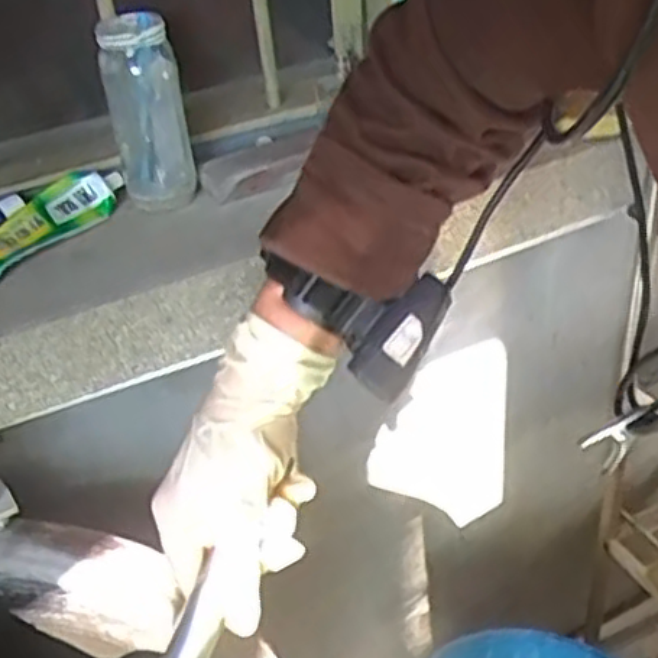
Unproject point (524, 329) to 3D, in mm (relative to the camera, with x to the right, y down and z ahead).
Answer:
(222, 0, 1038)

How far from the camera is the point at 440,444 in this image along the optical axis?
1064mm

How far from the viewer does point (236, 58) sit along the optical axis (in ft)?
3.716

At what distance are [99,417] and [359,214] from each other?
45.6cm

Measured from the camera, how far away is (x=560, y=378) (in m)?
1.123

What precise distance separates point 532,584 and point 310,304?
0.919 metres

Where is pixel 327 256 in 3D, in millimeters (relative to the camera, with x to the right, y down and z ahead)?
(-1, -36, 451)

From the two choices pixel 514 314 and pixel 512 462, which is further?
pixel 512 462

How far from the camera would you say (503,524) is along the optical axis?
1.191 m

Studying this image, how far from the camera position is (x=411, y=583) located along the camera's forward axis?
1.164m

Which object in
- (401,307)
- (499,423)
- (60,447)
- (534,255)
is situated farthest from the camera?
(499,423)

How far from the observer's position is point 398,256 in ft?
1.539

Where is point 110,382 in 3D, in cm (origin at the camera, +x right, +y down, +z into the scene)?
(-18.5, 4.5, 76.2)

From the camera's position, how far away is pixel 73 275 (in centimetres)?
76.1

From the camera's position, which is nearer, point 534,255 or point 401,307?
point 401,307

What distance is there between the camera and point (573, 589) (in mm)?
1304

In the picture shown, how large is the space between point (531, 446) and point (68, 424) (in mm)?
604

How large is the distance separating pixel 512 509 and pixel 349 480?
11.14 inches

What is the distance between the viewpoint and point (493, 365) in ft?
3.434

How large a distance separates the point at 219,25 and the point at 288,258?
2.263 ft

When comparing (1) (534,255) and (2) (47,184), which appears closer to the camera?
(2) (47,184)

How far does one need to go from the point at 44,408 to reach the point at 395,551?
21.37 inches

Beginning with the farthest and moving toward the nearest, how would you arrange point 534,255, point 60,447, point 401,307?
point 534,255 > point 60,447 > point 401,307
